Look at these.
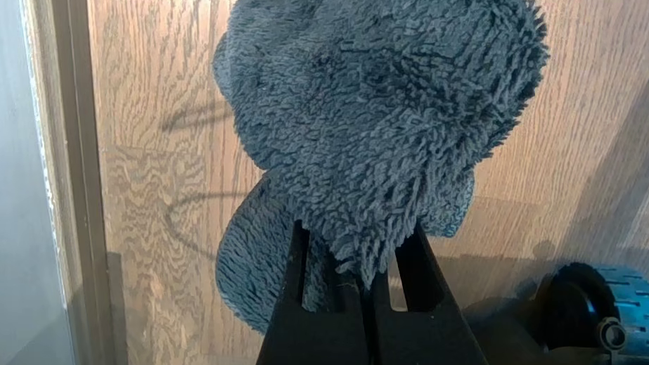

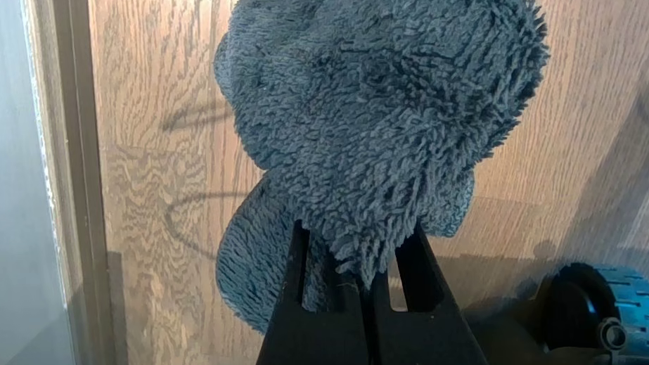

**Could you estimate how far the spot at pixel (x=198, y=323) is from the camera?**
62 cm

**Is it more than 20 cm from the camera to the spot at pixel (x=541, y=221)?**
Yes

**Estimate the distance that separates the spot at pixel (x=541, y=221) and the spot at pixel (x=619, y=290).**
11 cm

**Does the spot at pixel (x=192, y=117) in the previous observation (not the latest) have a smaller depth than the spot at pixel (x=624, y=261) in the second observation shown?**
Yes

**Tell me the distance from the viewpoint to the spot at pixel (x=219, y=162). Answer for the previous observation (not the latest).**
52 cm

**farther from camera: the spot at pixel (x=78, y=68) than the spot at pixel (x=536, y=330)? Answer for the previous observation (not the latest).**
No

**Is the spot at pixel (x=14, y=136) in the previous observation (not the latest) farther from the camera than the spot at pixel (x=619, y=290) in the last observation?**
No

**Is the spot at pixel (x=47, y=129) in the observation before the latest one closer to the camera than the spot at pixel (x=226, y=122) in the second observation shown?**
Yes

